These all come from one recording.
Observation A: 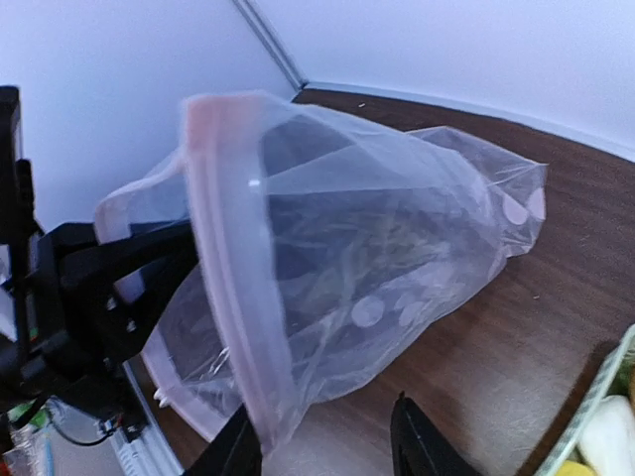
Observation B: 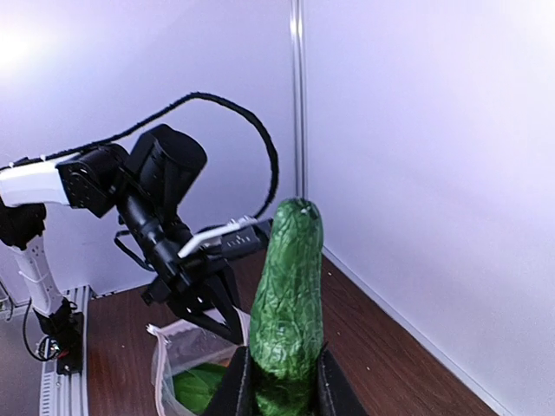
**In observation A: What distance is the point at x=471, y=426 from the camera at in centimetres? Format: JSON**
{"estimate_cm": 27.4}

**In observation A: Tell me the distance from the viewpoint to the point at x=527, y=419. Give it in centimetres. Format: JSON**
{"estimate_cm": 25.0}

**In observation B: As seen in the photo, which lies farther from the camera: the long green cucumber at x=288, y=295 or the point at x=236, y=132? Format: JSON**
{"estimate": "point at x=236, y=132"}

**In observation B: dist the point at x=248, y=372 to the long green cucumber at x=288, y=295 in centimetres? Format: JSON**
{"estimate_cm": 2.3}

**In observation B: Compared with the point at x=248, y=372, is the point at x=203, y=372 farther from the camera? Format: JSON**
{"estimate": true}

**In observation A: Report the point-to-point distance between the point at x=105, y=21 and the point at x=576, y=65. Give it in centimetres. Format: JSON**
{"estimate_cm": 74.7}

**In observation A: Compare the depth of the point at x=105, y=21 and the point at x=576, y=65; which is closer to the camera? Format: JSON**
{"estimate": "point at x=576, y=65"}

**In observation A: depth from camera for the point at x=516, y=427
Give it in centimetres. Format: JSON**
{"estimate_cm": 25.2}

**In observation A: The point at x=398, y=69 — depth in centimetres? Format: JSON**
{"estimate_cm": 54.2}

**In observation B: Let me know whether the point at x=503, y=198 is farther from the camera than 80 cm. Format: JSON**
{"estimate": false}

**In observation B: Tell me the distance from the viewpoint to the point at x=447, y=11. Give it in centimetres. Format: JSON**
{"estimate_cm": 35.7}

